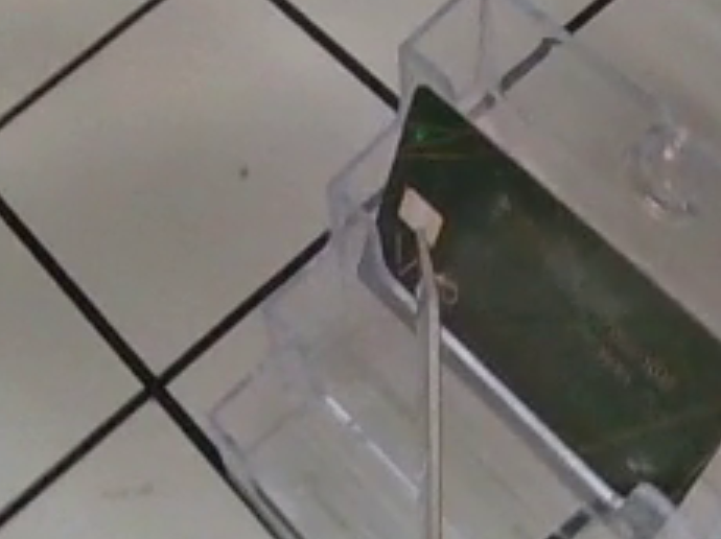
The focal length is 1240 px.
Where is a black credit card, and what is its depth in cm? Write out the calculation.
Position in the image: (634, 387)
Edges: (389, 174), (713, 456)
Size in pixels = sqrt((713 - 389)^2 + (456 - 174)^2) = 430 px
Real size: about 8.3 cm
Distance = focal length * real size / size in pixels = 1240 * 8.3 / 430 = 23.9 cm
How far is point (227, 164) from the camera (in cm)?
34.4
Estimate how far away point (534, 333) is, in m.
0.233
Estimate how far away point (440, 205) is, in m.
0.241
